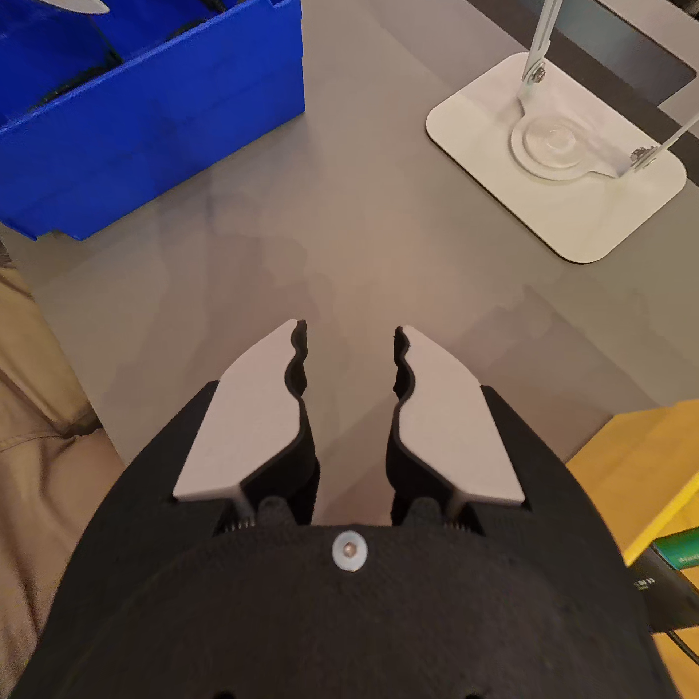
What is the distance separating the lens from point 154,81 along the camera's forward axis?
213mm

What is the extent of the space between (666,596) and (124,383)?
407mm

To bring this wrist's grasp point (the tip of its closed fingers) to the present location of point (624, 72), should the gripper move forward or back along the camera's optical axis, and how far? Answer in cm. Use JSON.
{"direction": "forward", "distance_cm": 18.0}

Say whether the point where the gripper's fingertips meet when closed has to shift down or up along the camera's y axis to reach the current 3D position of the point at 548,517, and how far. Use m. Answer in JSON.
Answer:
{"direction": "down", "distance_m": 0.044}

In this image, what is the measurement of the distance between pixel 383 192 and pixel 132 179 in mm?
231

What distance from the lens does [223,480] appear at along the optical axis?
0.063 metres

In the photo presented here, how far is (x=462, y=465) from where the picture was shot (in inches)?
2.65

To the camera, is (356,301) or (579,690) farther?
(356,301)

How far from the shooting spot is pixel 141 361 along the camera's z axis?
0.256 metres

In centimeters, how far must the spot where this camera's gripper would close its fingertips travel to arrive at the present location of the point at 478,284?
17.9

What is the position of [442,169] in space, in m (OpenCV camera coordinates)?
(0.095, -0.183, 0.298)

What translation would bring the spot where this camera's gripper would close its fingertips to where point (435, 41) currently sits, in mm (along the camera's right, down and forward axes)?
(99, -345, 195)

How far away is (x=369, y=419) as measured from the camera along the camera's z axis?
24.3cm

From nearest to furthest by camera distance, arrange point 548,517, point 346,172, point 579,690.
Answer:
point 579,690
point 548,517
point 346,172

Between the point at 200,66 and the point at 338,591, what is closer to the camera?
the point at 338,591

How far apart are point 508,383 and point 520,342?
3.9cm

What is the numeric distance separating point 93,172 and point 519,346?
1.260 feet

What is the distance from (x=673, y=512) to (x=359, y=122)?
1.276 feet

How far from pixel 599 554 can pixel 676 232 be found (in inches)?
14.85

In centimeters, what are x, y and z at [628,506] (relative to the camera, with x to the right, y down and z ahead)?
(14.1, 8.0, 14.8)

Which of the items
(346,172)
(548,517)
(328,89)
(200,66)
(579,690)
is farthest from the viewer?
(328,89)

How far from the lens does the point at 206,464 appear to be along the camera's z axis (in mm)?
66

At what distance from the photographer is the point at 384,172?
29.9cm

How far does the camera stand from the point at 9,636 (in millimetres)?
207

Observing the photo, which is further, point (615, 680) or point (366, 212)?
point (366, 212)

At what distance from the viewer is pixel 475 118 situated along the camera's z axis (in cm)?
30.8

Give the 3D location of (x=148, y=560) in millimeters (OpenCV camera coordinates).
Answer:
(-35, 37, 51)
